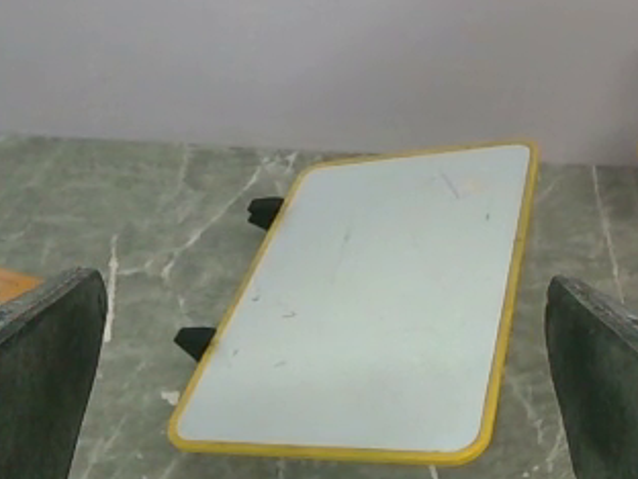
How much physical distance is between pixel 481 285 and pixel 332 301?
10.5cm

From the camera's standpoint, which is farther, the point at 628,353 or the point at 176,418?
the point at 176,418

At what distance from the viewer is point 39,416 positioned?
0.393 feet

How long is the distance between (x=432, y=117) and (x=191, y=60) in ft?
0.788

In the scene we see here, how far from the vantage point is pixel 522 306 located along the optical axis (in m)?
0.692

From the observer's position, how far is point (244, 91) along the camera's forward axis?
715mm

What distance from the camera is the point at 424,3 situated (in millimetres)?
671

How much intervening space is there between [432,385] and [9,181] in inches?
16.00

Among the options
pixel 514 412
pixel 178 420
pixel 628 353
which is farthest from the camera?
pixel 514 412

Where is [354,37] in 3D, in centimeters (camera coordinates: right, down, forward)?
(3.1, -17.6, 68.9)

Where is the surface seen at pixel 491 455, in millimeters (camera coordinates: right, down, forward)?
(125, 156, 586)

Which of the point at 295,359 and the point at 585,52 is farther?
the point at 585,52

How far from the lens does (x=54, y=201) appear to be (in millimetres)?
666

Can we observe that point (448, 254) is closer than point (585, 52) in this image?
Yes

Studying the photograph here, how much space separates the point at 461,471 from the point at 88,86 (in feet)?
1.433

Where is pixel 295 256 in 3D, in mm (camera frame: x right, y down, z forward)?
(-18, 13, 618)

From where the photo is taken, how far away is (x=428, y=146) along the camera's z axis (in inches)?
31.50

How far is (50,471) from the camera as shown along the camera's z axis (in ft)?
0.411

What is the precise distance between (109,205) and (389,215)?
23.8 cm

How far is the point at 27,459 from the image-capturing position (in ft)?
0.381

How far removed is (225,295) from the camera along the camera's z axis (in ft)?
2.085

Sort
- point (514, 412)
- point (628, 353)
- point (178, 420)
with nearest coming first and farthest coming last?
point (628, 353), point (178, 420), point (514, 412)

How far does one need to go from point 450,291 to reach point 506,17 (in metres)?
0.295
